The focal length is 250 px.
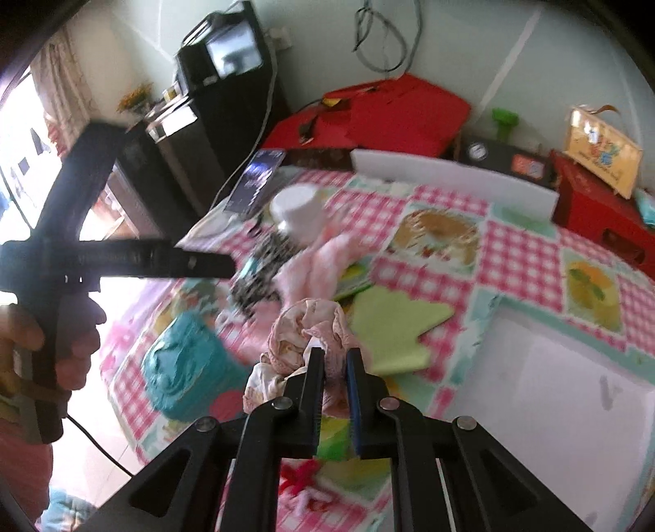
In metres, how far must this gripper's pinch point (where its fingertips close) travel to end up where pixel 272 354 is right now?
0.036

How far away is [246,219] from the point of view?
426mm

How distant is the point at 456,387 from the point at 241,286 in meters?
0.218

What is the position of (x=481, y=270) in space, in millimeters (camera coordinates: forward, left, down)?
(257, -175, -21)

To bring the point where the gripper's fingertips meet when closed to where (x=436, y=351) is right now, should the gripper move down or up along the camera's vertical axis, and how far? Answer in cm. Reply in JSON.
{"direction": "down", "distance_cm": 2.2}

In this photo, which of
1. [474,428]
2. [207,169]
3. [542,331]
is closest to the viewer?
[474,428]

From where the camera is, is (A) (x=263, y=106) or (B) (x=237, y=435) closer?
(B) (x=237, y=435)

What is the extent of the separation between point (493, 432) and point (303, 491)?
160mm

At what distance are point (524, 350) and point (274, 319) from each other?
249mm

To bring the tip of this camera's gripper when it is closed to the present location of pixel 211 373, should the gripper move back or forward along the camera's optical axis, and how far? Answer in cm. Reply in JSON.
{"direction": "forward", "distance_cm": 3.0}

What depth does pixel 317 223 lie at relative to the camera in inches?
9.96

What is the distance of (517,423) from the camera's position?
14.8cm

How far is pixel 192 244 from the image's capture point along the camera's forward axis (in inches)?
16.46

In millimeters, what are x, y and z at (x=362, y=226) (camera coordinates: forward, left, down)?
(345, -42, -88)

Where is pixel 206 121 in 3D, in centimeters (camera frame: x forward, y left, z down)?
(49.8, 33.5, -44.5)

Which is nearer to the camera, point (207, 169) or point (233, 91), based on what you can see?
point (233, 91)

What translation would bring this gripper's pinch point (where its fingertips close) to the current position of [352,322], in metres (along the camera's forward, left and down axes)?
(0.097, -0.017, -0.006)

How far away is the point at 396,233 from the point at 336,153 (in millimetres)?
424

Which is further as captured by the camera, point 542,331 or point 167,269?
point 542,331

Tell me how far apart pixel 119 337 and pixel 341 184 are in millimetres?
480

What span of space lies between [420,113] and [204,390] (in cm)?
52.9

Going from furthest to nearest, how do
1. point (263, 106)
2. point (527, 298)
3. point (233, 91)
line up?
point (263, 106)
point (233, 91)
point (527, 298)

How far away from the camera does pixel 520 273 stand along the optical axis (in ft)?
0.787

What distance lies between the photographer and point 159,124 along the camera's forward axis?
585mm

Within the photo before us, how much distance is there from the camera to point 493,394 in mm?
172

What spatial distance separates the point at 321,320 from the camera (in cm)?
14.2

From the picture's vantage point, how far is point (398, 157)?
0.413 metres
